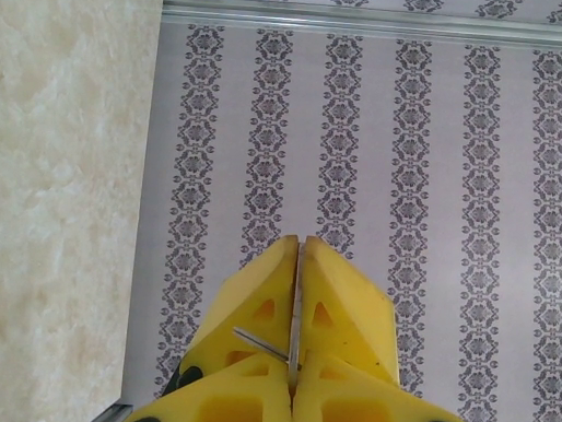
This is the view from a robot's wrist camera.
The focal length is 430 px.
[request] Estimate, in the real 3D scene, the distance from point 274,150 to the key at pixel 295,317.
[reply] 72.1 cm
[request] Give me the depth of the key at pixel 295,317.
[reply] 9.6 cm
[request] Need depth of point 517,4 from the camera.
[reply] 75.8 cm
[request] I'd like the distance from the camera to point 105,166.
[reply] 57.7 cm
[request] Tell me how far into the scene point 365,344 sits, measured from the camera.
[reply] 9.4 cm
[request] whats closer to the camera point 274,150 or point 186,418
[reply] point 186,418
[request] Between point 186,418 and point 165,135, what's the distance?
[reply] 78.3 cm
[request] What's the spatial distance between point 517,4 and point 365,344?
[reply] 87.3 cm
